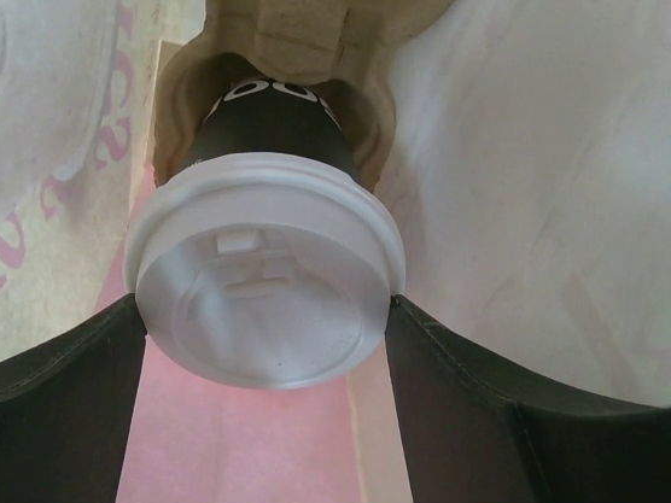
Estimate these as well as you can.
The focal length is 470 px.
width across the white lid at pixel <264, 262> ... 8.3 cm
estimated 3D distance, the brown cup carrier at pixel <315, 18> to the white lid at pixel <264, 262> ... 11.8 cm
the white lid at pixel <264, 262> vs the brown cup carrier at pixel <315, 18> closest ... the white lid
